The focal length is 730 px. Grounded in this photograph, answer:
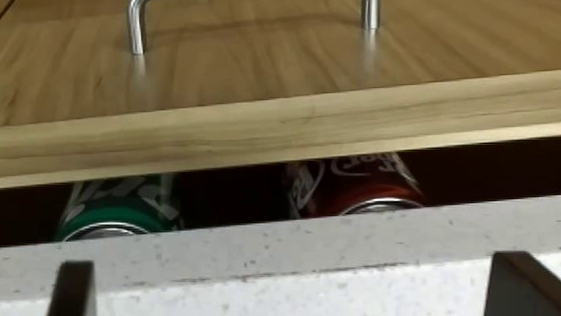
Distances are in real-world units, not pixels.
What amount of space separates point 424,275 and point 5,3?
0.725 m

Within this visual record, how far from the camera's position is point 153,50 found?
12.89 inches

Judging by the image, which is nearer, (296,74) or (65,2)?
(296,74)

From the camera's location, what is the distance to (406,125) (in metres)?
0.280

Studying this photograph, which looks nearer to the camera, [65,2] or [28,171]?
[28,171]

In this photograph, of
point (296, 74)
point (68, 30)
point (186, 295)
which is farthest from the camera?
point (68, 30)

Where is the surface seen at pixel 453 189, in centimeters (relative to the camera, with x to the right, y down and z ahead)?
(8.6, 1.7, 39.3)

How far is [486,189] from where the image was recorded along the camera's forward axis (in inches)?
15.64

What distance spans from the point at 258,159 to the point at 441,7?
135mm

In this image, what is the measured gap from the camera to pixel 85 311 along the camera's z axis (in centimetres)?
13.0

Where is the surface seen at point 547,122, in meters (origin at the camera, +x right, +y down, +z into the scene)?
(0.095, -0.012, 0.289)

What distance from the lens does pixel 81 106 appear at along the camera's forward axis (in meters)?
0.274

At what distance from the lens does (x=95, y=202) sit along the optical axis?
0.299 metres

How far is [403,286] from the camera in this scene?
0.819 ft

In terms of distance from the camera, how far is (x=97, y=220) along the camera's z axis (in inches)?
11.40

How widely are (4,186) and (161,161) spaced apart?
0.204ft

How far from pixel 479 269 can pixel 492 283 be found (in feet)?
0.275

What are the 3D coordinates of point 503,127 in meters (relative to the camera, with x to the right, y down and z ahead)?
(0.080, -0.010, 0.287)

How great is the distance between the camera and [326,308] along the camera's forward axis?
0.247 meters

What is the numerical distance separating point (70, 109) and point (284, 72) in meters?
0.084

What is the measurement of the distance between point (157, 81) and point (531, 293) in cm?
18.2

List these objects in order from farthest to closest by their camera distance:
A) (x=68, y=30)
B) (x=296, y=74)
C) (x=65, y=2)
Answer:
1. (x=65, y=2)
2. (x=68, y=30)
3. (x=296, y=74)

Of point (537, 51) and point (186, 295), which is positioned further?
point (537, 51)
